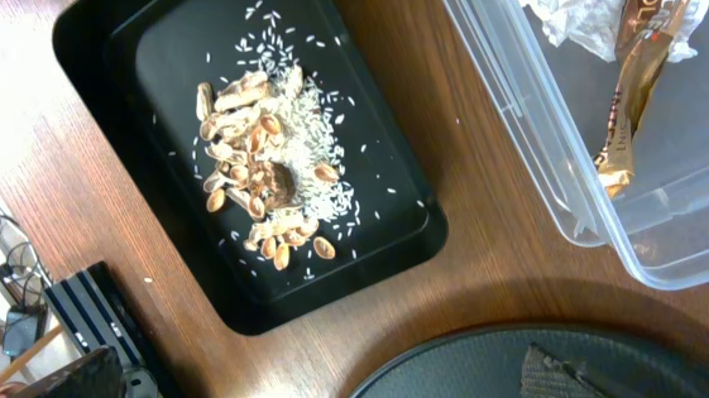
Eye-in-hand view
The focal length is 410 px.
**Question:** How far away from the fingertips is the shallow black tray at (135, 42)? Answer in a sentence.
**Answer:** The shallow black tray at (135, 42) lies roughly 12.3 in from the fingertips.

